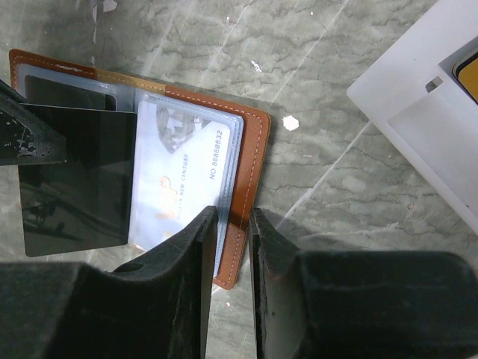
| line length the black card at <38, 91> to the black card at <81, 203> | 68 mm. |
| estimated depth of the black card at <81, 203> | 158 mm. |
